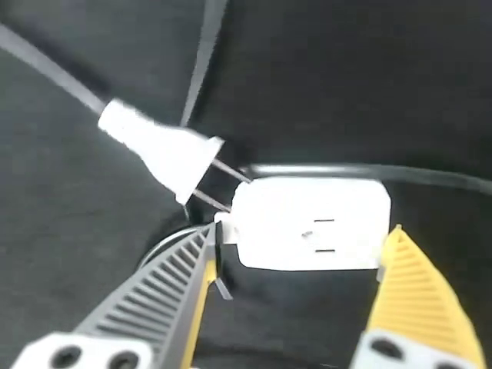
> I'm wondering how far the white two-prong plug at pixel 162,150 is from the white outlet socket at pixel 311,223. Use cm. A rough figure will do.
Looks like 5 centimetres.
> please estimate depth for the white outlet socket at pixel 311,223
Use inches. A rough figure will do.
I'd say 5 inches.
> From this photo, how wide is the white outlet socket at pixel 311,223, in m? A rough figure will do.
Close to 0.03 metres.
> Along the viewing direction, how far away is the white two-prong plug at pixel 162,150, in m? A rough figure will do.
Close to 0.11 metres.
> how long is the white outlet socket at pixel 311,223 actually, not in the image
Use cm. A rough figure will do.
Around 5 centimetres long.
